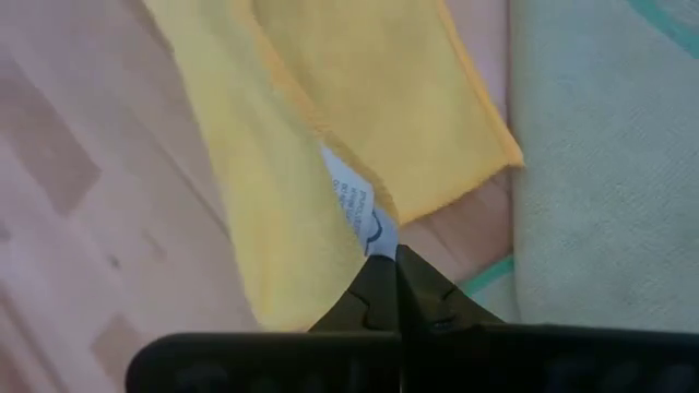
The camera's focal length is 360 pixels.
Query: depth from camera for the spot at 576,263
Roughly is fine.
Result: Approx. 0.15 meters
Query: So how far away from us is the spot at 59,24 in this picture? Roughly is fine.
Result: Approx. 0.24 meters
Query: Report the depth value at the spot at 27,250. Roughly is fine.
Result: Approx. 0.25 meters
Query: depth check: the spot at 44,371 vs the spot at 390,169, which is farther
Result: The spot at 44,371
Query: The spot at 81,341 is how far from the camera? Roughly is fine.
Result: Approx. 0.23 meters
Query: Estimate the distance from the camera to the spot at 160,126. Roughly is fine.
Result: Approx. 0.22 meters
